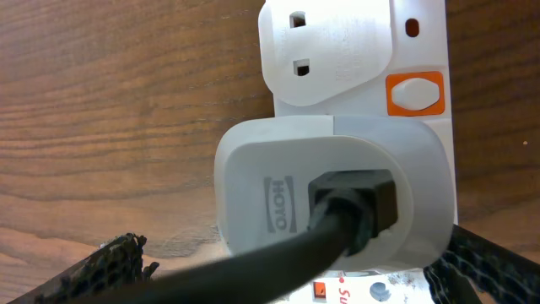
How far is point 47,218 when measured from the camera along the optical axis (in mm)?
186

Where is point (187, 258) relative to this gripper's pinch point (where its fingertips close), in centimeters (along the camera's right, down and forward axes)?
(-4.6, 2.7, 6.2)

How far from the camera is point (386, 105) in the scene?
3.91 inches

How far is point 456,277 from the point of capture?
68 millimetres

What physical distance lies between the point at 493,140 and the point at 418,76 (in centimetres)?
4.8

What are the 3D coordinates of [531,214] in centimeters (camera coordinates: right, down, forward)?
(10.7, 2.6, 11.1)

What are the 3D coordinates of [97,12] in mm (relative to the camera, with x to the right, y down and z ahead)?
(-103, -84, 165)

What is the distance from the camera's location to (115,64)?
0.535 feet

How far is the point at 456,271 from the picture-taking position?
70 millimetres

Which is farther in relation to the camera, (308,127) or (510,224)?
(510,224)

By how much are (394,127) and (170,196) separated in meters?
0.127

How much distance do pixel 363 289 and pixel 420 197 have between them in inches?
2.18

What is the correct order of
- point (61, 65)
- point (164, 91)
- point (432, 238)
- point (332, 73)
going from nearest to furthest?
point (432, 238) → point (332, 73) → point (164, 91) → point (61, 65)

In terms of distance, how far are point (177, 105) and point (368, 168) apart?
0.116 m

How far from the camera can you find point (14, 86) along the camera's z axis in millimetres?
187

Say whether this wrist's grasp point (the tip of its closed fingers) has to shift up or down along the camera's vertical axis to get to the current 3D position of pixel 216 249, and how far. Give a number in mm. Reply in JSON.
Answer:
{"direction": "down", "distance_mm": 20}

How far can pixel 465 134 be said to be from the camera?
11.5 centimetres

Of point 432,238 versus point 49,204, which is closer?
point 432,238

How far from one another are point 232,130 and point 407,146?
0.051m

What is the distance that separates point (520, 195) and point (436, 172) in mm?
76

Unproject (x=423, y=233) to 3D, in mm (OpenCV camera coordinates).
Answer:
(40, 21, 70)

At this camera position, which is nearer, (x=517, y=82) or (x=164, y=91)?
(x=517, y=82)

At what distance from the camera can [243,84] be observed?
0.465 feet

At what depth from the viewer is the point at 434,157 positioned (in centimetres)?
6.9

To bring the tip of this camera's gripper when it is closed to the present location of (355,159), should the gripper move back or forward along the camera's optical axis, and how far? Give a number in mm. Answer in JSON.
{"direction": "back", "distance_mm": 24}

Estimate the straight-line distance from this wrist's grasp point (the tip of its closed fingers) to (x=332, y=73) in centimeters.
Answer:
6.8

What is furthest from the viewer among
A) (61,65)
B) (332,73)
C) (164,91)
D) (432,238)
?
(61,65)
